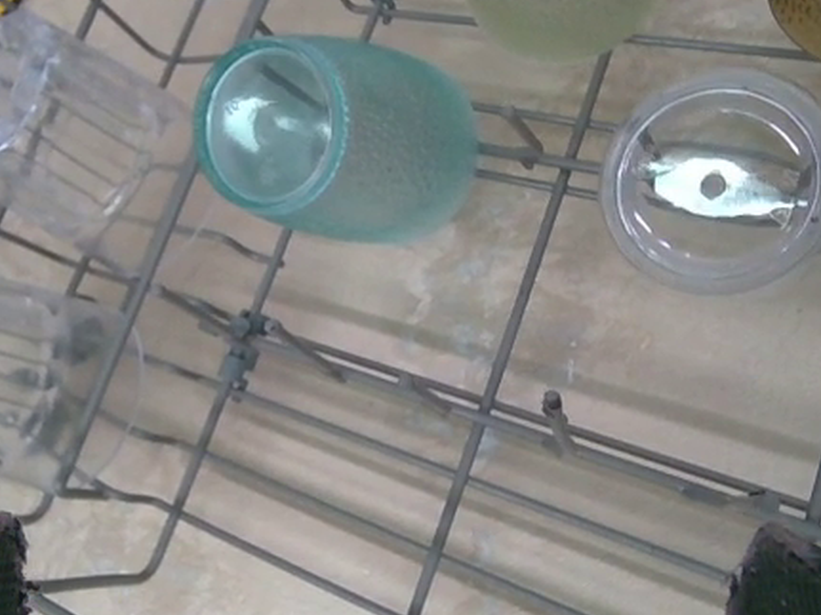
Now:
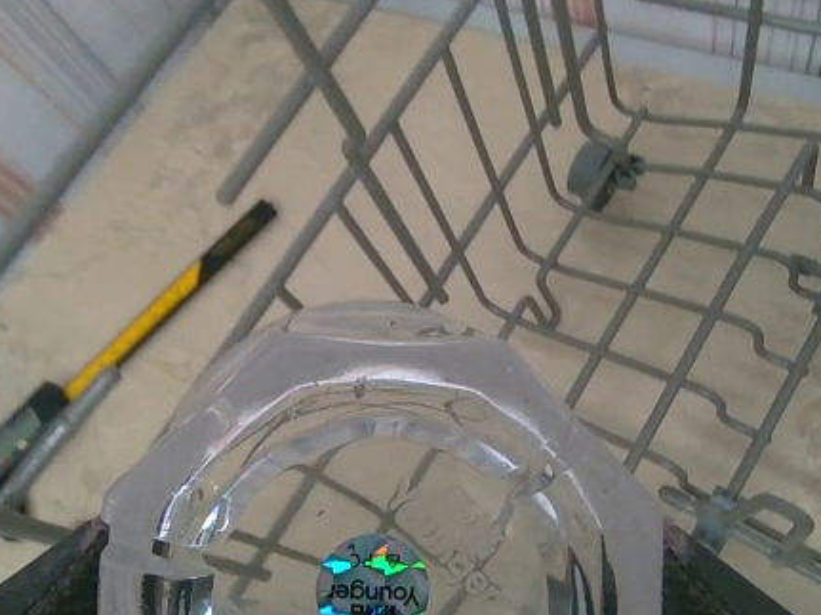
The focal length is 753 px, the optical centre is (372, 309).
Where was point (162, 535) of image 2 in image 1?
moved
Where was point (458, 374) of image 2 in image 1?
moved
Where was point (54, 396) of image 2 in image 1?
out of view
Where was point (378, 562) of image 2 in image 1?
out of view
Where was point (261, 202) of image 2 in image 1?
out of view
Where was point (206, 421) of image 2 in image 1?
moved
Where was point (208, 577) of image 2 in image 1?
moved
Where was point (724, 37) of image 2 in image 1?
out of view
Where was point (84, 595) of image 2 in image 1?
on the gripper
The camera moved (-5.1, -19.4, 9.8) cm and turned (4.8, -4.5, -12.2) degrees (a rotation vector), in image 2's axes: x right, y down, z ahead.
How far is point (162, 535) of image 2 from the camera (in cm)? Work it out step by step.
Match in image 1: it moved, so can't triangulate
Estimated depth ~ 8.1 cm
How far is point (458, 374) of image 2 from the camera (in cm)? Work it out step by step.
Match in image 1: it moved, so can't triangulate
Estimated depth ~ 8.4 cm
